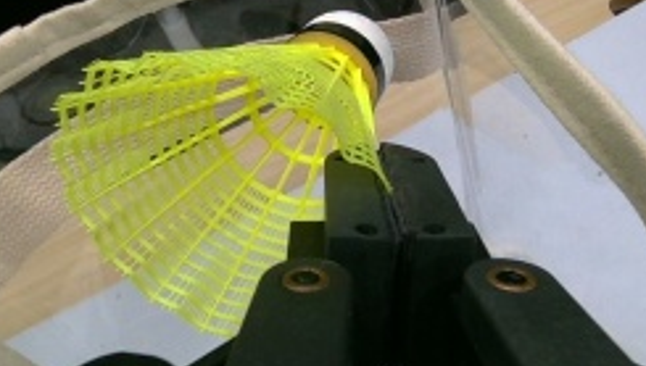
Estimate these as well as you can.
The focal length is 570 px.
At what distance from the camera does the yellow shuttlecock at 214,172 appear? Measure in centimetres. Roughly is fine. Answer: 16 cm from the camera.
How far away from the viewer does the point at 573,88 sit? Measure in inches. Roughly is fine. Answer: It's 4 in away.
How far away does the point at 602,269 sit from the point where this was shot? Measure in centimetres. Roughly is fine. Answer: Depth: 29 cm.
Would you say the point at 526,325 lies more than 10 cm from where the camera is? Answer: no
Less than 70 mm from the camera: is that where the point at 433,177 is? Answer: no
